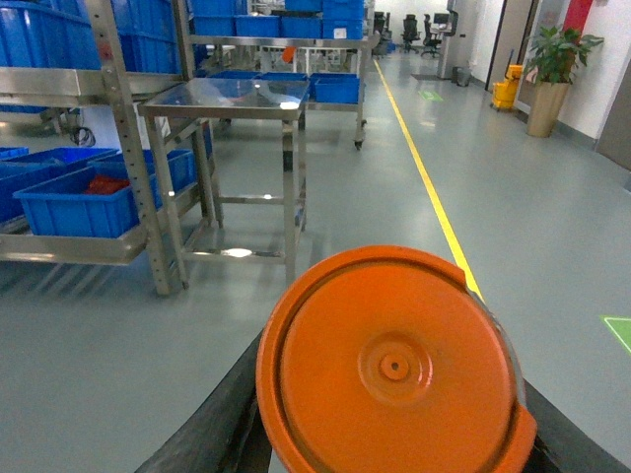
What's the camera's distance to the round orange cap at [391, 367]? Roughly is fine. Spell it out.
sixty-eight millimetres
